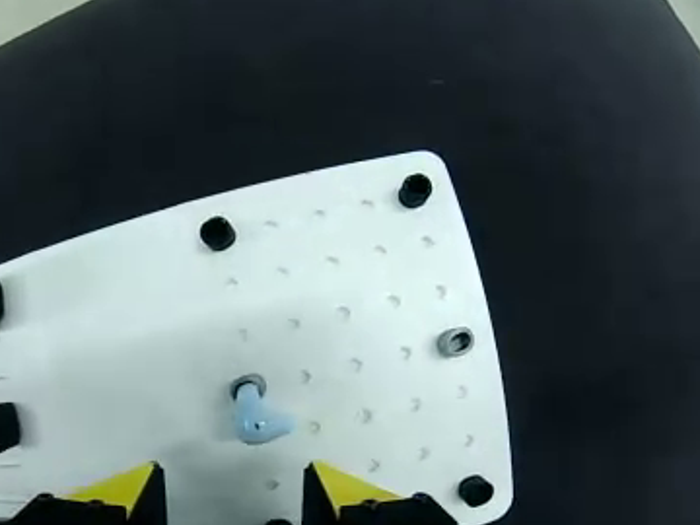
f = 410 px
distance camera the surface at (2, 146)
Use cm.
It's about 16.9 centimetres away.
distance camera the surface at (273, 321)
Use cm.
It's about 15.4 centimetres away.
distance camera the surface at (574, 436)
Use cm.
It's about 16.1 centimetres away.
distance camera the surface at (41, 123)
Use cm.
It's about 17.4 centimetres away.
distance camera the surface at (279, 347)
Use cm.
It's about 15.2 centimetres away.
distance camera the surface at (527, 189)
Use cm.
It's about 18.5 centimetres away.
